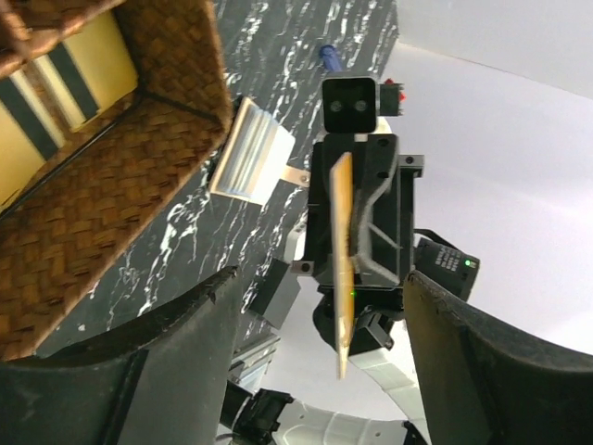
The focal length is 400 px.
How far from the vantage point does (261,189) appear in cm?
51.0

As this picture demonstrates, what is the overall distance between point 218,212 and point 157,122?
7.72 inches

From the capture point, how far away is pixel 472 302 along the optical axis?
825 millimetres

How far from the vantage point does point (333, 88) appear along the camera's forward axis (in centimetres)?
28.6

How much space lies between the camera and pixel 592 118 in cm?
77.7

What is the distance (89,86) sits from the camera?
0.247 meters

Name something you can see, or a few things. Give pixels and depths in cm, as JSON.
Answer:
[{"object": "card", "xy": [342, 260], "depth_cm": 17.0}, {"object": "holder", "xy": [253, 159], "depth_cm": 45.2}]

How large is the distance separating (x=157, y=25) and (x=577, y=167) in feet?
2.802

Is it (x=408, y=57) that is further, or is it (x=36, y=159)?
(x=408, y=57)

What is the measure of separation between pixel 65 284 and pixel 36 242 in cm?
3.5

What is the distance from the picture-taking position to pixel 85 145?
26.4 centimetres

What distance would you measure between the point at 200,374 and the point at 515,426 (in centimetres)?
7.2

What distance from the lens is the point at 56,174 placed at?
0.831 feet

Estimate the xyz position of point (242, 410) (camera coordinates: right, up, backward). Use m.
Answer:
(-0.084, -0.295, -0.632)

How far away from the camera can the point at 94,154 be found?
0.862 feet

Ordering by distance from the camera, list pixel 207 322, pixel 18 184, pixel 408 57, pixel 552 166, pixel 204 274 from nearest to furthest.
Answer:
pixel 207 322 < pixel 18 184 < pixel 204 274 < pixel 552 166 < pixel 408 57

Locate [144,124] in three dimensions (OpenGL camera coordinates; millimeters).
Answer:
(-101, 65, -276)

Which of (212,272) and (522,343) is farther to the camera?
(212,272)
